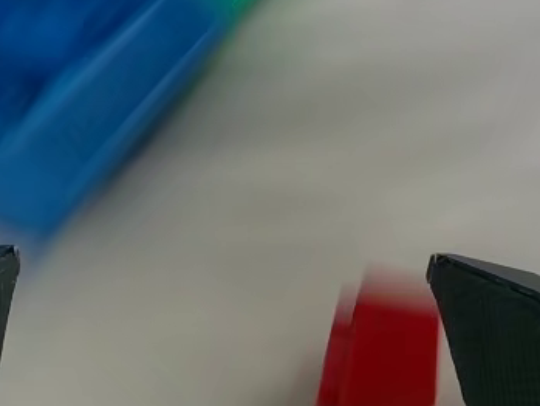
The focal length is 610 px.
- which of the surface at (10, 289) and the surface at (47, 135) does the camera see from farther away
- The surface at (47, 135).
- Say which is nearer to the lens: the surface at (180, 5) or the surface at (506, 330).
- The surface at (506, 330).
- How much distance lies between the surface at (119, 141) and the surface at (452, 304), point to point? Roughly is fine.
- Approx. 12 centimetres.
